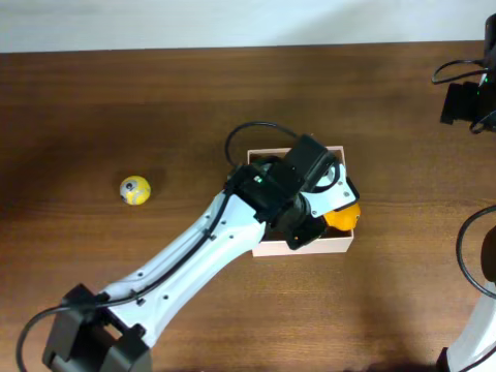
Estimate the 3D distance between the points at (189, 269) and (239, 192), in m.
0.107
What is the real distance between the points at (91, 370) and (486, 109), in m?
0.630
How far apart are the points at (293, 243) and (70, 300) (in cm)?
35.0
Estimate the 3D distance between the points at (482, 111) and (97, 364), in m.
0.630
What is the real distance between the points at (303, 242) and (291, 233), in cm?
2.3
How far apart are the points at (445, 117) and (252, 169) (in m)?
0.406
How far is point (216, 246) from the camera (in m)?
0.485
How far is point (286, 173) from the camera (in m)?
0.593
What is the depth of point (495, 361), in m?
0.630
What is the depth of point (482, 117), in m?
0.744
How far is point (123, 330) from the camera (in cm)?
43.9
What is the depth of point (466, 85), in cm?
76.8
